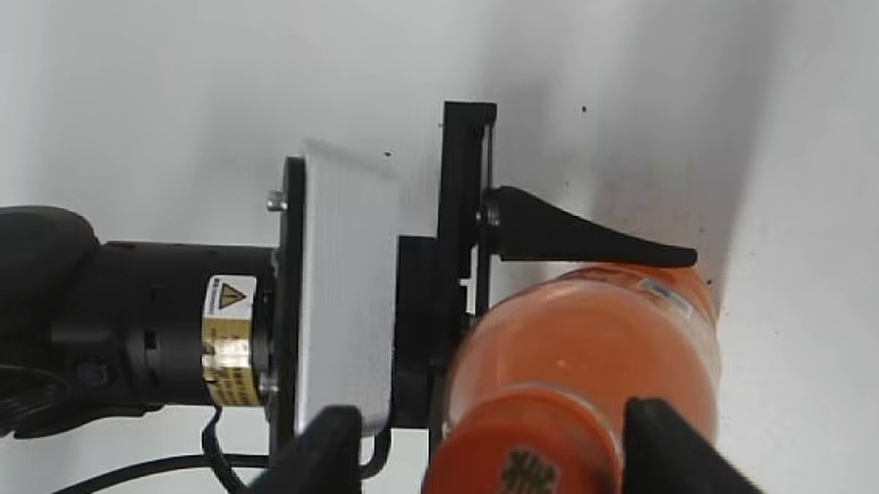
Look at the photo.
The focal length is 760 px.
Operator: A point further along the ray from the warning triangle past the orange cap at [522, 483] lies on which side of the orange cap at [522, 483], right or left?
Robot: right
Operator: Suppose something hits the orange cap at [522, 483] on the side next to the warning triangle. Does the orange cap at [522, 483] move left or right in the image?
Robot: right
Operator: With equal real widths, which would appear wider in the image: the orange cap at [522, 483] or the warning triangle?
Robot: the orange cap
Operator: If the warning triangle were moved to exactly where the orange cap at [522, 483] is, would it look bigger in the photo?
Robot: yes
